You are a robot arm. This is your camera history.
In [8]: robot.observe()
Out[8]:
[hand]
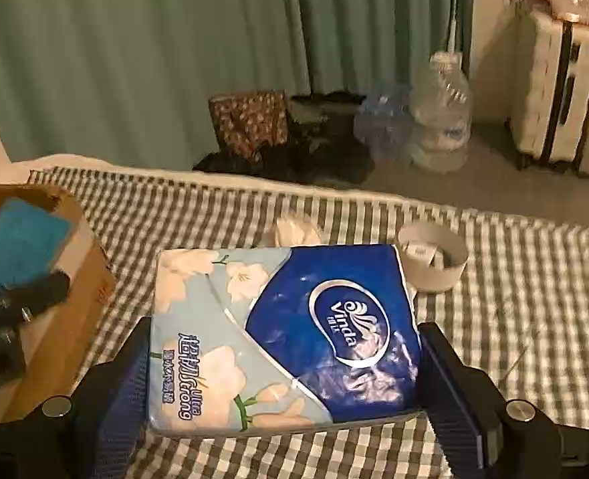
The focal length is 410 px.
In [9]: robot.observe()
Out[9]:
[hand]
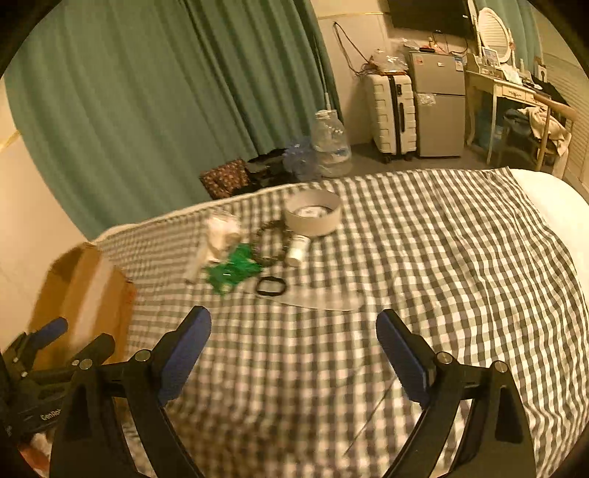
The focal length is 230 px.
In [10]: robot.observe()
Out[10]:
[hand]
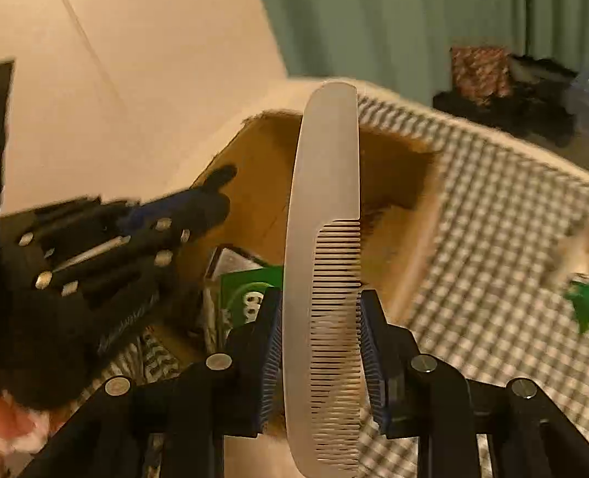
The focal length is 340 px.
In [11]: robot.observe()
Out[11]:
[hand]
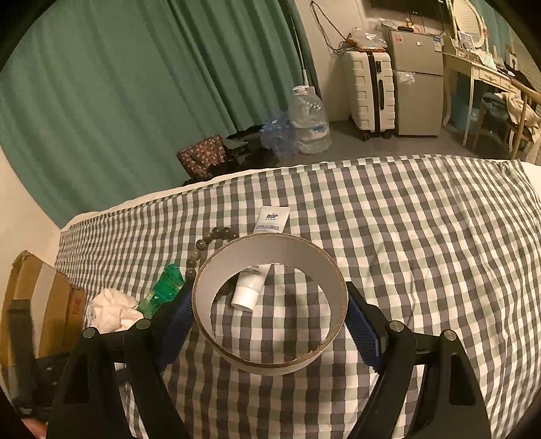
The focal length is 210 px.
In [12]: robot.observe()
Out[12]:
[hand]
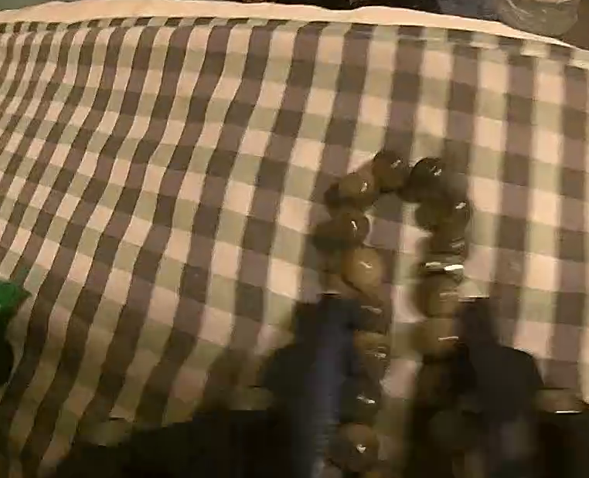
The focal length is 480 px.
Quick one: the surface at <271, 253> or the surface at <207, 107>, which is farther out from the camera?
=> the surface at <207, 107>
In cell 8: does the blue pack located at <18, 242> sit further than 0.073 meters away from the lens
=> yes
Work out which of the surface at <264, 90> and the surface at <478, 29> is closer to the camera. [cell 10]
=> the surface at <264, 90>
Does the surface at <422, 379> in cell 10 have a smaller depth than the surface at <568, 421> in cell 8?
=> yes
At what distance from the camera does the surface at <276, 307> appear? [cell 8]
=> ~0.108 meters
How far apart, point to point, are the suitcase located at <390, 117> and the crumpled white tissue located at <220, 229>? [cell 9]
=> ~1.360 meters
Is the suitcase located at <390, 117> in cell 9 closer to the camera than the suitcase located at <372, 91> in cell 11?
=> no
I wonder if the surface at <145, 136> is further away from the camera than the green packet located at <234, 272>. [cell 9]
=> yes
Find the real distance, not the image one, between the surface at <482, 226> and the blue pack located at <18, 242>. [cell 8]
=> ~0.440 meters
